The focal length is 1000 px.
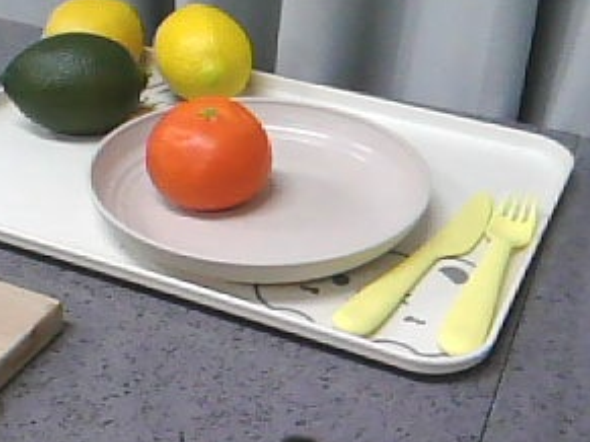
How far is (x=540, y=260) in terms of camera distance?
56.5 centimetres

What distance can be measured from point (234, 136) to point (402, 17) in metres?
0.246

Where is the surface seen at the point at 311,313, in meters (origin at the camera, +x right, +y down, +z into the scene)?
(0.008, 0.047, 0.503)

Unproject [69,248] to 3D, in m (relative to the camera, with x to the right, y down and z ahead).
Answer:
(-0.119, 0.014, 0.523)

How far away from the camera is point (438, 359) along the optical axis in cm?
46.0

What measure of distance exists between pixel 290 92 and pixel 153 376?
322 mm

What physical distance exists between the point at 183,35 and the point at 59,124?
0.344 ft

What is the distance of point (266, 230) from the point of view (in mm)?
569

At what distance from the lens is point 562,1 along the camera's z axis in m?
0.695

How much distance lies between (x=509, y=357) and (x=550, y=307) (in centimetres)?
5.3

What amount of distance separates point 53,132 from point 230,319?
0.225 meters

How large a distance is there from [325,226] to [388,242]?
5.7 centimetres

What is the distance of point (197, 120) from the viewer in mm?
556

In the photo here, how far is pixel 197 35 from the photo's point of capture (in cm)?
67.1

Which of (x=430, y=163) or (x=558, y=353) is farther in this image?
(x=430, y=163)

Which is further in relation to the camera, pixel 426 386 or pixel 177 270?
pixel 177 270

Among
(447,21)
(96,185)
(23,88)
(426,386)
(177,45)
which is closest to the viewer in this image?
(426,386)

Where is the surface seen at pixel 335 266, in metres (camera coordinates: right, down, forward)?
(0.021, 0.024, 0.514)

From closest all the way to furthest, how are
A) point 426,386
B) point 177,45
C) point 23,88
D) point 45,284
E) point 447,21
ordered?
point 426,386 → point 45,284 → point 23,88 → point 177,45 → point 447,21

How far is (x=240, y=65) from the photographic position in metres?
0.686

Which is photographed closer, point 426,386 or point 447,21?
point 426,386

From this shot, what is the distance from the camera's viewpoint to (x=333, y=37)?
75.0cm

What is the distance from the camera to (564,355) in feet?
1.615
